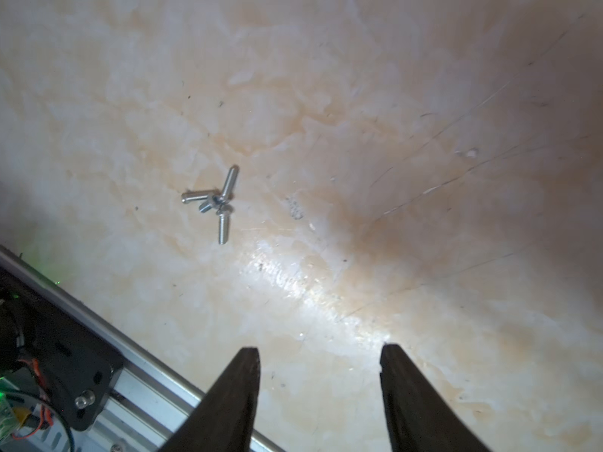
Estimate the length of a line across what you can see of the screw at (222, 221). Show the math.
True size ~ 2.8 cm
Endpoints: (219, 243), (225, 204)
Size in pixels = sqrt((225 - 219)**2 + (243 - 204)**2) = 39 px
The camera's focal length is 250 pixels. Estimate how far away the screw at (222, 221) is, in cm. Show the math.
Distance from the camera = focal length * true size / size in pixels = 250 * 2.8 / 39 = 17.9 cm
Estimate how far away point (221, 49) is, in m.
0.18
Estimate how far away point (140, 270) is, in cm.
20.0
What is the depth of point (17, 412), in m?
0.21
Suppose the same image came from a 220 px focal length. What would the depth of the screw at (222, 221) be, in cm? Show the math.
Distance from the camera = focal length * true size / size in pixels = 220 * 2.8 / 39 = 15.8 cm
